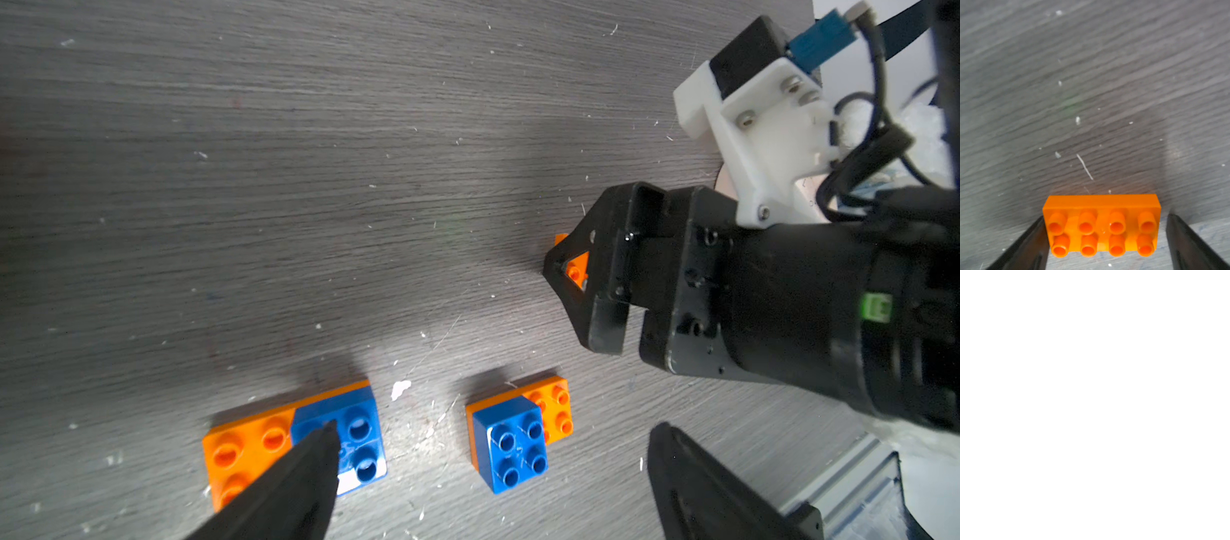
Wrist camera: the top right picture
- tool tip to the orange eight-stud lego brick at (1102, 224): 1.7 centimetres
